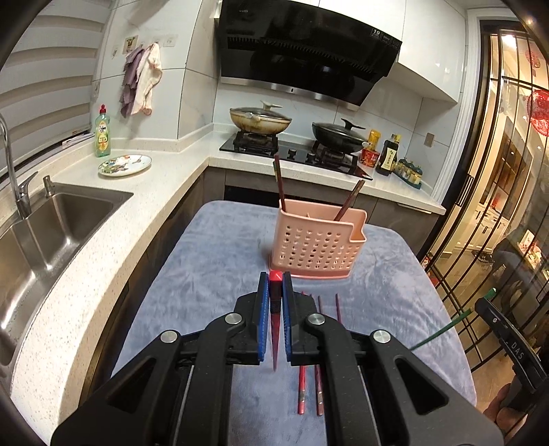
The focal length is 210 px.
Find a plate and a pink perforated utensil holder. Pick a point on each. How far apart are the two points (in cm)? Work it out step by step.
Plate: at (128, 164), depth ≈ 57.7 cm
Pink perforated utensil holder: at (313, 246), depth ≈ 39.3 cm
Gap in the image plane ≈ 62.4 cm
Depth gap = 57.7 - 39.3 = 18.4 cm
Distance = √(gap in the image plane² + depth gap²) = √(62.4² + 18.4²) = 65.1 cm
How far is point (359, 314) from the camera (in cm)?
36.6
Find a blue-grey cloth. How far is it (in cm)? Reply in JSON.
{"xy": [216, 262], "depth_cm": 42.8}
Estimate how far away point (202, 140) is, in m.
1.003
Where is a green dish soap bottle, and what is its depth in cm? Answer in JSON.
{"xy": [105, 129], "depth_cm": 58.8}
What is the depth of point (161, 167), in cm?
62.3
